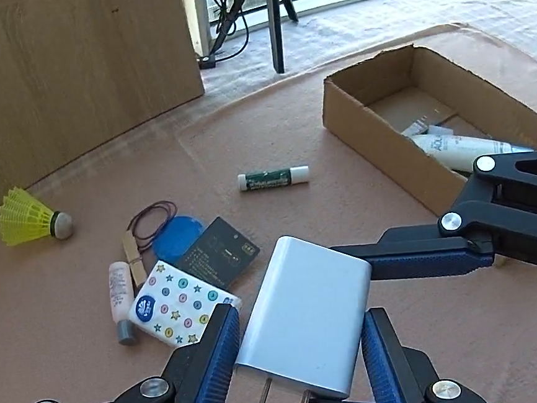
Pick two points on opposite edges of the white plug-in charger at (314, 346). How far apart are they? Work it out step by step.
Physical size ≈ 3.3 cm
Edges: (248, 325), (355, 359)
Size in the image = √((355 - 248)² + (359 - 325)²) = 112 px
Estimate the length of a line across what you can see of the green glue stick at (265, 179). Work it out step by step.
Physical size ≈ 7.0 cm
Edges: (237, 183), (309, 173)
Size in the image = √((309 - 237)² + (183 - 173)²) = 73 px
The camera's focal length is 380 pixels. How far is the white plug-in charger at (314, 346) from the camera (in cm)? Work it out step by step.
Depth = focal length × physical size / size in the image = 380 × 3.3 / 112 = 11.2 cm
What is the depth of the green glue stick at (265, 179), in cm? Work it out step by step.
Depth = focal length × physical size / size in the image = 380 × 7.0 / 73 = 36.4 cm
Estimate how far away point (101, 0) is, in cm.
34.0
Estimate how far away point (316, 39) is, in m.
0.593
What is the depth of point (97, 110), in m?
0.405
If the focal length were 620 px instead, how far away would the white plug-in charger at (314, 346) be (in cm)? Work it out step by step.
Depth = focal length × physical size / size in the image = 620 × 3.3 / 112 = 18.3 cm
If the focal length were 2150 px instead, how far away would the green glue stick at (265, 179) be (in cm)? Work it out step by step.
Depth = focal length × physical size / size in the image = 2150 × 7.0 / 73 = 206.2 cm
